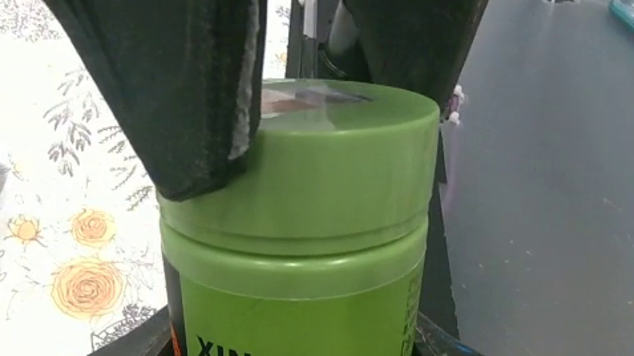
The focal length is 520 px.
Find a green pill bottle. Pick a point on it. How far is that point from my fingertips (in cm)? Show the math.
Where the fingertips would meet: at (294, 304), depth ≈ 14.9 cm
Green pill bottle: at (293, 263), depth ≈ 7.6 cm
Forward = object depth - fingertip depth = 7.6 - 14.9 = -7.3 cm
Right of the fingertips ≈ 0.0 cm
Down from the fingertips ≈ -1.5 cm
Total distance = √(forward² + right² + down²) = √((-7.3)² + 0.0² + (-1.5)²) = 7.5 cm
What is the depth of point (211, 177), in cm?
6.8
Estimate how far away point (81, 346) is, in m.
0.29
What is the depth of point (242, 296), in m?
0.08
